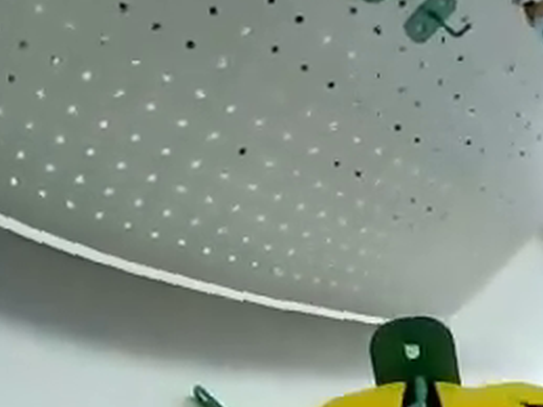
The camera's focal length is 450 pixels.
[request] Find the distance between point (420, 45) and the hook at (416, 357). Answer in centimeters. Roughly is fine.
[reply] Around 26 cm, point to point.
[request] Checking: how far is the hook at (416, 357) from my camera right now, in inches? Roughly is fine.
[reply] I'd estimate 4 in.
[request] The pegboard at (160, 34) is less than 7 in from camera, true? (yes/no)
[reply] no
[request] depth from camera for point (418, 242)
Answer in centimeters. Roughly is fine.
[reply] The depth is 46 cm.
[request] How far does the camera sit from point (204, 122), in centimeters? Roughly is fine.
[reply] Estimated at 31 cm.
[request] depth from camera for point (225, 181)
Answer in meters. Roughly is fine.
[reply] 0.35 m or so.
